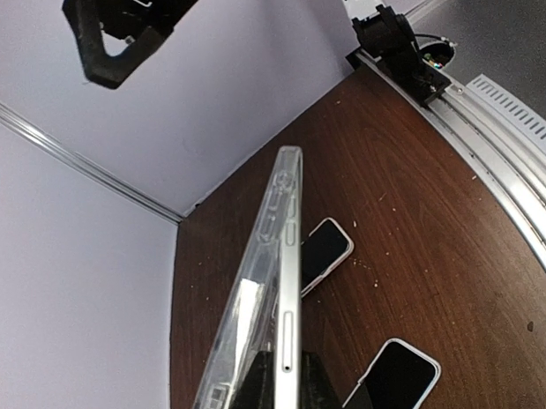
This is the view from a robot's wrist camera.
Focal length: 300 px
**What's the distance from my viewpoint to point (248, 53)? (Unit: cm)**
62.4 centimetres

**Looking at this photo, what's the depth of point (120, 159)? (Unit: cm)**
79.0 centimetres

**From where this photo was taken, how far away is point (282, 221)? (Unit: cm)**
11.3 centimetres

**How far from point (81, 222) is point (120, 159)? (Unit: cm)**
22.1 centimetres

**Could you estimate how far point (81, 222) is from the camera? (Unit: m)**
0.674 metres

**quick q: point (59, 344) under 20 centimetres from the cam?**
No

